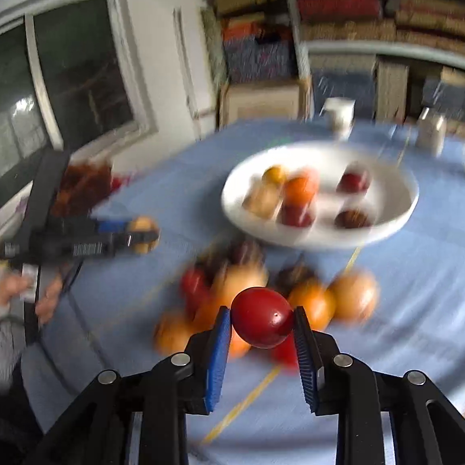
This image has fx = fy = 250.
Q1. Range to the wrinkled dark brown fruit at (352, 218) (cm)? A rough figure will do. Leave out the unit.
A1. 25

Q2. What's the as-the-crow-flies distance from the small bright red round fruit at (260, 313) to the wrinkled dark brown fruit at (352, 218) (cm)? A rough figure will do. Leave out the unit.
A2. 18

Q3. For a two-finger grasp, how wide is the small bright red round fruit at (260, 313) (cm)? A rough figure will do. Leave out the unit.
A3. 3

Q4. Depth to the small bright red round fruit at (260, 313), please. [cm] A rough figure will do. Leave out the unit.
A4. 11

